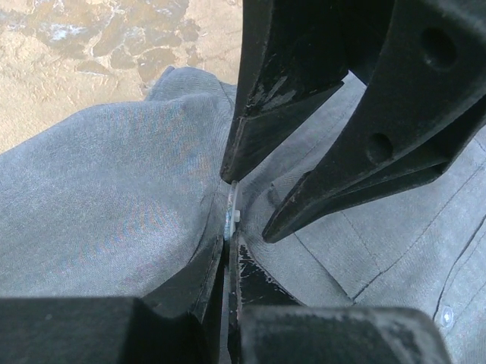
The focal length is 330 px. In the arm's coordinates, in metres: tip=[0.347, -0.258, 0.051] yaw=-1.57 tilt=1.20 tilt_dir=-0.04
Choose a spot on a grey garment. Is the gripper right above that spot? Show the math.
Grey garment: pixel (81, 216)
Where the gripper would land: (224, 253)
Gap right in the picture ≈ -0.066 m
Gap up in the picture ≈ 0.008 m
Picture right, in the arm's axes = (cos(yaw), sin(yaw)) = (cos(-1.57), sin(-1.57)) = (0.001, -1.000)
Picture up, in the arm's axes = (-sin(yaw), cos(yaw)) = (1.000, 0.001)
Move = gap right × picture right + gap up × picture up = -0.066 × (0.001, -1.000) + 0.008 × (1.000, 0.001) = (0.008, 0.066) m
Goal = tip + move = (0.347, -0.258) + (0.008, 0.066) = (0.355, -0.192) m
Length of the move = √(0.008² + 0.066²) = 0.066 m
Lined up (within 0.02 m)? 0.066 ≥ 0.02, so no
